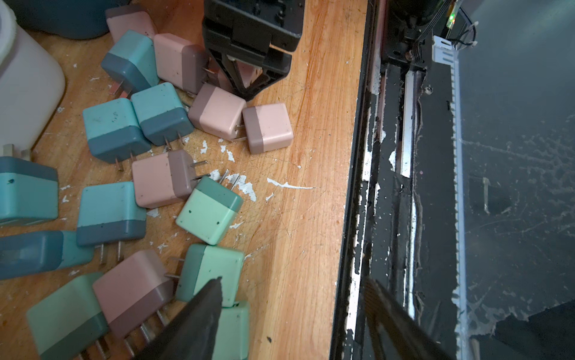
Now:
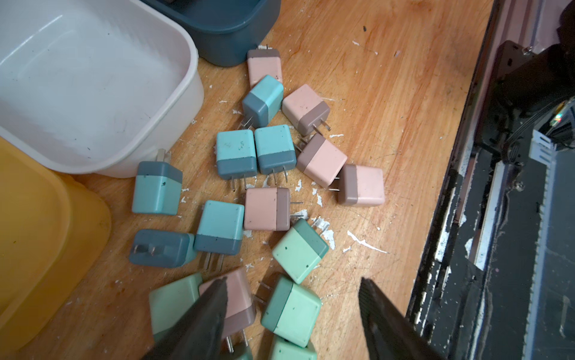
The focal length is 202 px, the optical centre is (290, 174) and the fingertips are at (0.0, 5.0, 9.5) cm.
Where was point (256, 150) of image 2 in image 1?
[137, 118]
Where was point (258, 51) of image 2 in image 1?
[117, 9]
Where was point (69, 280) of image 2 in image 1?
out of view
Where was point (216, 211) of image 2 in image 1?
[97, 196]
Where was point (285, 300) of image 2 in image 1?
[198, 265]
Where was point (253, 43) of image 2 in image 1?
[113, 3]
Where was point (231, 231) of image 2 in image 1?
[119, 212]
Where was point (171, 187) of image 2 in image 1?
[30, 185]
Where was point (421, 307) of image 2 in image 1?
[357, 229]
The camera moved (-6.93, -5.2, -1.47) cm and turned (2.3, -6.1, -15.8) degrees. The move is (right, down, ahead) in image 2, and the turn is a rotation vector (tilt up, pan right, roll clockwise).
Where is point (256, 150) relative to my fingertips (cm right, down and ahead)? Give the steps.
Same point in image 1: (137, 118)
Lens distortion: small
Corrected for the turn = (137, 118) rotated by (-2.3, 6.1, 15.8) degrees = (188, 96)
Disparity in x = 188 − 256 = -68 px
Pixels from centre = 188 − 290 = -102 px
Depth = (focal length × move right − pixels from centre × move ahead) / disparity = (202 × (-6.93) − (-102) × (-1.47)) / (-68) = (-1399.86 − 149.94) / (-68) = -1549.8 / (-68) = 22.8 cm
Right of the camera ≈ -3.9 cm
Down from the camera ≈ -2.5 cm
From the fingertips = (right, down, depth) − fingertips = (-3.9, -2.5, 22.8) − (0.0, 5.0, 9.5) = (-3.9, -7.5, 13.3) cm
Is that point where the fingertips would close? no
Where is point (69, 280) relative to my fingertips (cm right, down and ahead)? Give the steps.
Same point in image 1: out of view, so can't triangulate
Depth ≈ 16.9 cm
Right of the camera ≈ -18.6 cm
Down from the camera ≈ 8.4 cm
From the fingertips = (right, down, depth) − fingertips = (-18.6, 8.4, 16.9) − (0.0, 5.0, 9.5) = (-18.6, 3.4, 7.4) cm
Is that point where the fingertips would close? no
